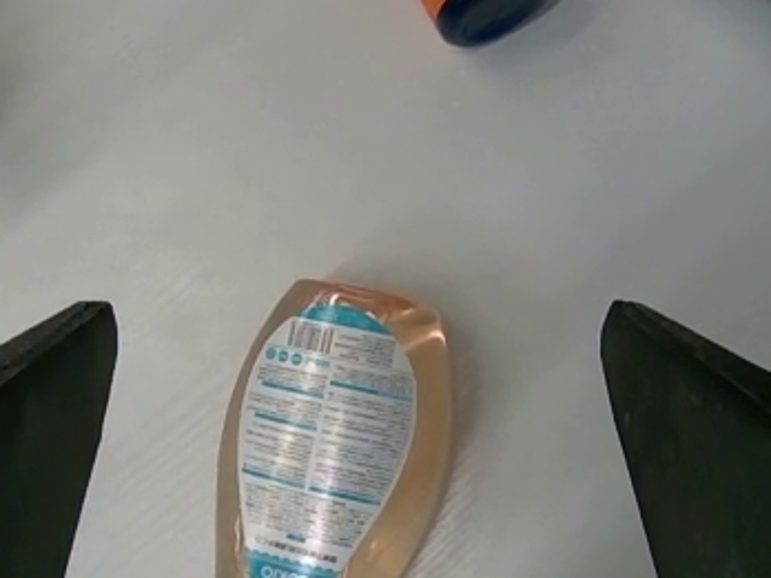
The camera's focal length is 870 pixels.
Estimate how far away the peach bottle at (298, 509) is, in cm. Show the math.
Actual size ~ 8.2 cm
Endpoints: (218, 493), (424, 536)
Apparent size = sqrt((424 - 218)**2 + (536 - 493)**2) = 210 px
Distance = focal length * actual size / apparent size = 870 * 8.2 / 210 = 34.0 cm
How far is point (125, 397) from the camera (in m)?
0.396
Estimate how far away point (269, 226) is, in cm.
40.3
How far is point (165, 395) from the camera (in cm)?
39.3
